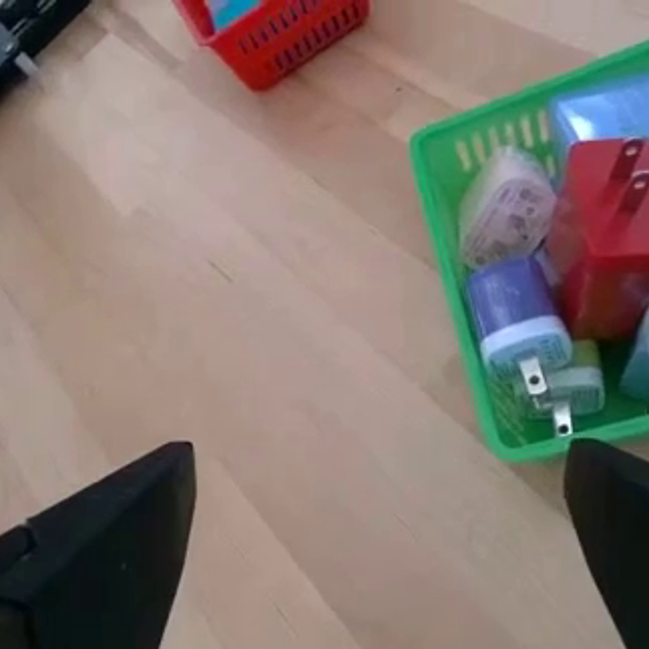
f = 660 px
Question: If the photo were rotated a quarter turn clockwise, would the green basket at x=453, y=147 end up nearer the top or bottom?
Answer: Bottom.

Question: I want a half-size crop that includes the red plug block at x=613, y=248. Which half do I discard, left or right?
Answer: Left.

